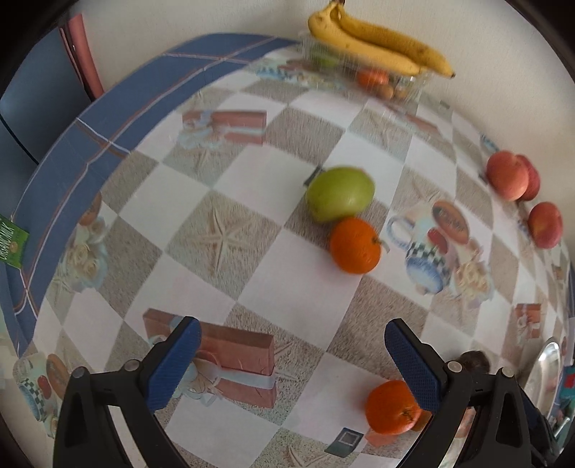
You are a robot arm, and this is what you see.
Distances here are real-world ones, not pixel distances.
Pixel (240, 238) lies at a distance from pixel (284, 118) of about 12.9cm.
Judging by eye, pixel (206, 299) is 13.3cm from the camera.
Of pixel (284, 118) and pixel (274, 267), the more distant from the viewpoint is pixel (284, 118).
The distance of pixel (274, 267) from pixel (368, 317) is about 7.2cm.
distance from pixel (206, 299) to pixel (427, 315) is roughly 16.1cm
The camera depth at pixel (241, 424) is 10.9cm.
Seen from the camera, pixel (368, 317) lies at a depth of 13.9cm.
